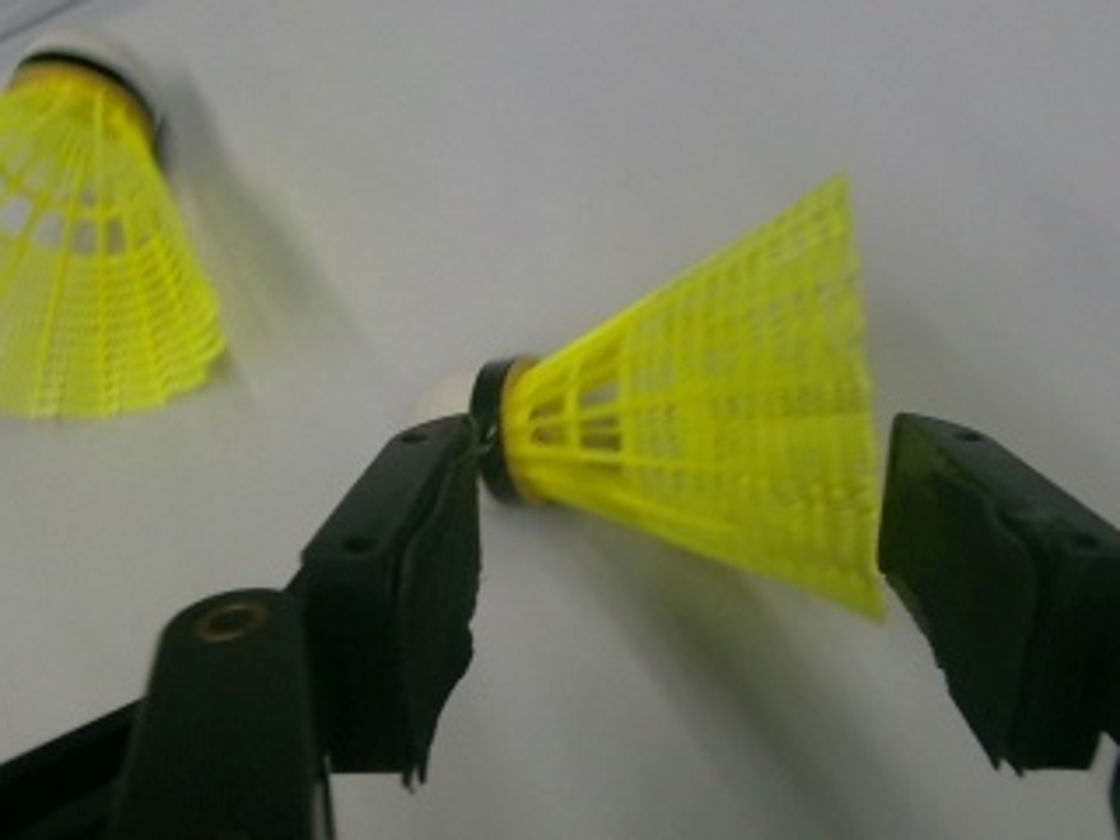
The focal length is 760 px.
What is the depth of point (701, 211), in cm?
16.1
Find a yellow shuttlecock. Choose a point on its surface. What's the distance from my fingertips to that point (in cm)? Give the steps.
Where the fingertips would meet: pixel (674, 478), depth ≈ 11.2 cm
Yellow shuttlecock: pixel (47, 306), depth ≈ 15.4 cm
Ahead = object depth - fingertip depth = 15.4 - 11.2 = 4.2 cm
Right of the fingertips ≈ -12.5 cm
Down from the fingertips ≈ -3.2 cm
Distance = sqrt(ahead^2 + right^2 + down^2) = sqrt(4.2^2 + (-12.5)^2 + (-3.2)^2) = 13.6 cm
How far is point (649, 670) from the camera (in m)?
0.135
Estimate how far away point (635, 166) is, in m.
0.166
